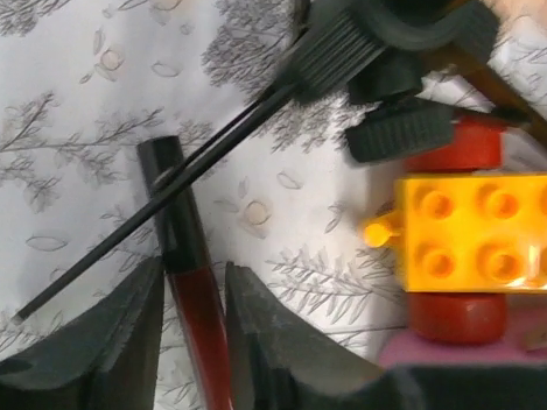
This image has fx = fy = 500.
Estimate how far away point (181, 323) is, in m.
0.147
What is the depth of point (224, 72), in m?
0.153
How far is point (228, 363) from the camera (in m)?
0.147
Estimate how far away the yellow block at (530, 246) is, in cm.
13.6
